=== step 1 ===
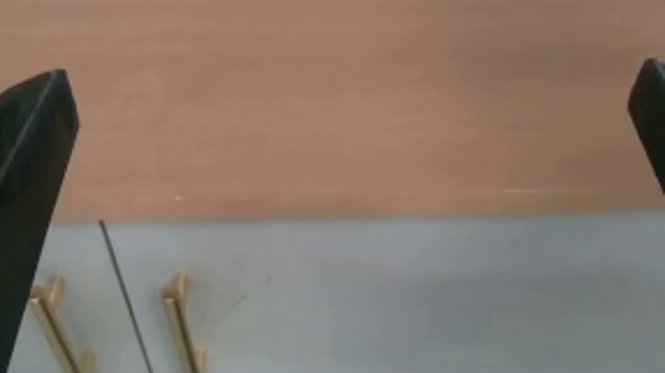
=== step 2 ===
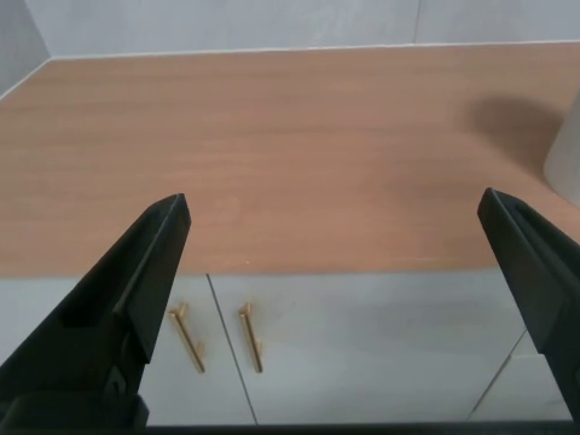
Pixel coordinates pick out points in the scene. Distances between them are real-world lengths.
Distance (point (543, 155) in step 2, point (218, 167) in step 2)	44 cm
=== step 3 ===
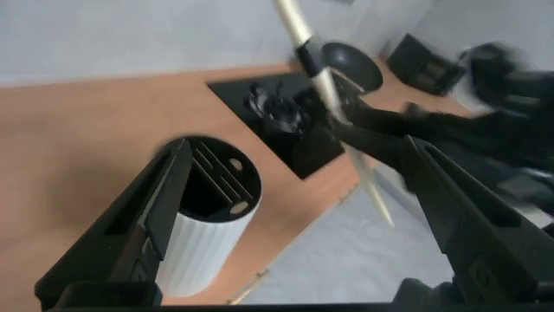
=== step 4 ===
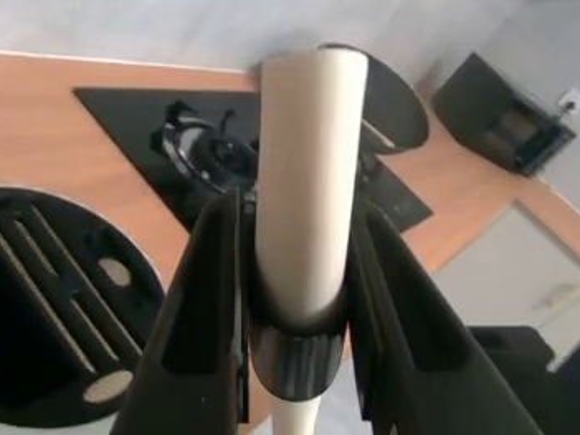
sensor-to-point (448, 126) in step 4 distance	161 cm
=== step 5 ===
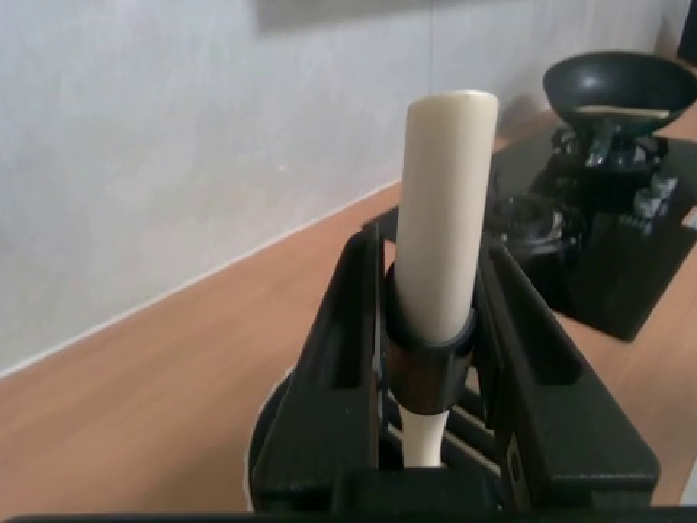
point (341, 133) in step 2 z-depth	58 cm
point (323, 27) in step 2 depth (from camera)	81 cm
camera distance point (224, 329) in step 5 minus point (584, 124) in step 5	-15 cm
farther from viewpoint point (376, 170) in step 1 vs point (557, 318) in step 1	Point (557, 318) in step 1
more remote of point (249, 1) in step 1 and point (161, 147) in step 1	Point (249, 1) in step 1
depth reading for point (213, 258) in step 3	36 cm
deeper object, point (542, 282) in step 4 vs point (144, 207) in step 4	Point (542, 282) in step 4
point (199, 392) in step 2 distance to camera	67 cm
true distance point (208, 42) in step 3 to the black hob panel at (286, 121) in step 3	30 cm
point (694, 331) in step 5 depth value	44 cm
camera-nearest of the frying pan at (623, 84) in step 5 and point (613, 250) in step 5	Point (613, 250) in step 5
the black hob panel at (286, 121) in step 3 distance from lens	77 cm
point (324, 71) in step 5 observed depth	67 cm
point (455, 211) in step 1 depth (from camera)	41 cm
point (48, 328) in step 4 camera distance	24 cm
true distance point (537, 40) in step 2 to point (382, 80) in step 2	39 cm
